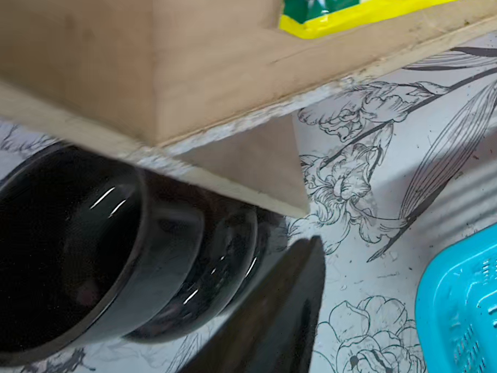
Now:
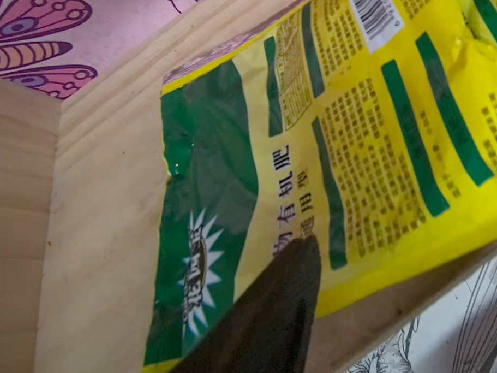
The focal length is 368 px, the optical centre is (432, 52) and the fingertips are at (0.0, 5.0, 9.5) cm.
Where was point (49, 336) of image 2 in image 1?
[166, 5]
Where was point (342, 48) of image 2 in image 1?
out of view
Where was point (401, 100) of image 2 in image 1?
out of view
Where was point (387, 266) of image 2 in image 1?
out of view
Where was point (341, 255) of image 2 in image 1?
out of view
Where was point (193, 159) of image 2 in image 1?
out of view
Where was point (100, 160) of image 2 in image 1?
out of view
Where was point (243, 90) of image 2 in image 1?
out of view
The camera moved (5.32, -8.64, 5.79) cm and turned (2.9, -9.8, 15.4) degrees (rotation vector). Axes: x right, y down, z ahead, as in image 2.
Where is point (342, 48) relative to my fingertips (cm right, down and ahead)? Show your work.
Same point in image 1: out of view, so can't triangulate
Depth ≈ 12.8 cm
Right of the camera = (x − centre x) × depth / focal length = (342 − 432) × 12.8 / 368 = -3.1 cm
Down from the camera = (y − centre y) × depth / focal length = (48 − 52) × 12.8 / 368 = -0.1 cm
From the fingertips = (right, down, depth) − fingertips = (-3.1, -0.1, 12.8) − (0.0, 5.0, 9.5) = (-3.1, -5.1, 3.3) cm
If I closed now, would that point be between the fingertips? no
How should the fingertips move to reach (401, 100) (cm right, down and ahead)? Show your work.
Same point in image 1: out of view, so can't triangulate
Depth ≈ 10.6 cm
Right of the camera = (x − centre x) × depth / focal length = (401 − 432) × 10.6 / 368 = -0.9 cm
Down from the camera = (y − centre y) × depth / focal length = (100 − 52) × 10.6 / 368 = 1.4 cm
From the fingertips = (right, down, depth) − fingertips = (-0.9, 1.4, 10.6) − (0.0, 5.0, 9.5) = (-0.9, -3.6, 1.1) cm
If I closed now, would that point be between the fingertips? no
